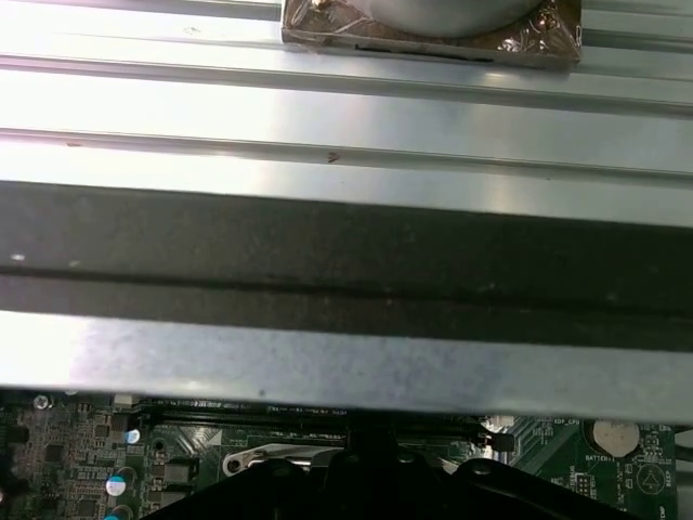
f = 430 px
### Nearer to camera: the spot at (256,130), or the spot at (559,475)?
the spot at (559,475)

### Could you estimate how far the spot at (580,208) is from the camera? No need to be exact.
227 millimetres

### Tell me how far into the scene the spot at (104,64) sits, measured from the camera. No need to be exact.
226 millimetres

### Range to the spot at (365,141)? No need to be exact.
228 millimetres

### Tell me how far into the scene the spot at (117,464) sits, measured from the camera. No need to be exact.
177 millimetres

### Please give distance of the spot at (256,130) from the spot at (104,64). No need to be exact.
89 millimetres

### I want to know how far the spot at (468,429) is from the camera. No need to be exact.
178 millimetres

